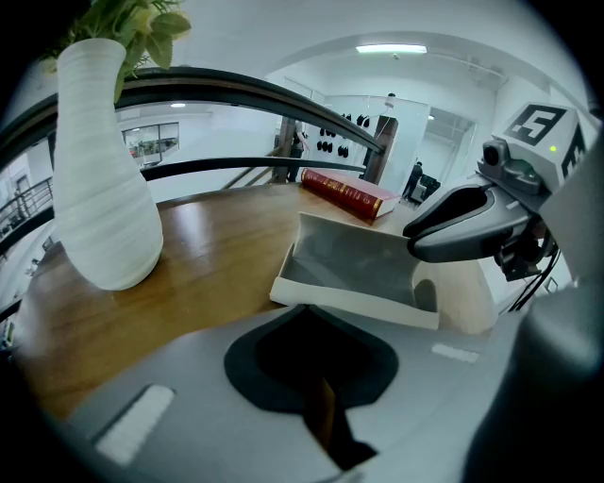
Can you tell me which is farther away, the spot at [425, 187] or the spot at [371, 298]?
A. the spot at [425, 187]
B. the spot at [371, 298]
A. the spot at [425, 187]
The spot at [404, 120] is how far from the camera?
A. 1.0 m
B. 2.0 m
B. 2.0 m
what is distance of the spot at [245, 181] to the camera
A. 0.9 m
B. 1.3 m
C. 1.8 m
C. 1.8 m
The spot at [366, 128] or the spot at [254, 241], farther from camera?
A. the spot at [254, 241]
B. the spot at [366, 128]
B. the spot at [366, 128]
